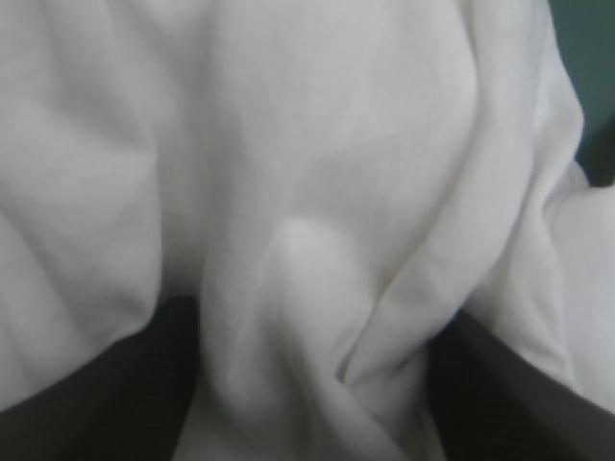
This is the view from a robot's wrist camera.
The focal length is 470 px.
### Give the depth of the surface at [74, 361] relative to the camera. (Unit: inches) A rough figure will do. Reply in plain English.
In this image, the depth of the surface at [74, 361] is roughly 4 in.

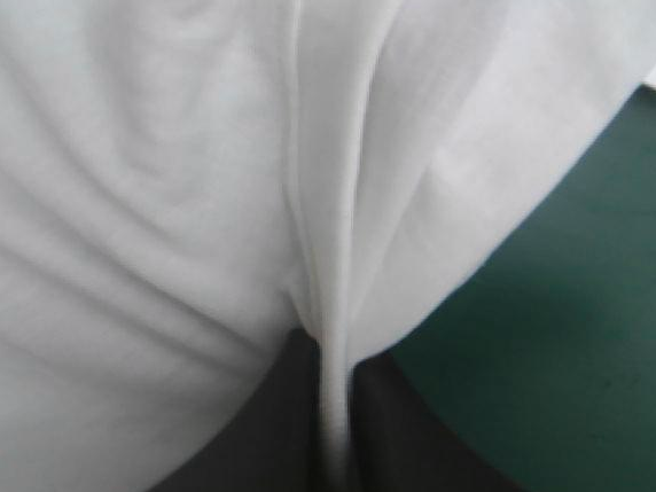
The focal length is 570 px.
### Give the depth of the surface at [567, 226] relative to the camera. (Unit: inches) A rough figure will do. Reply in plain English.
In this image, the depth of the surface at [567, 226] is roughly 4 in.

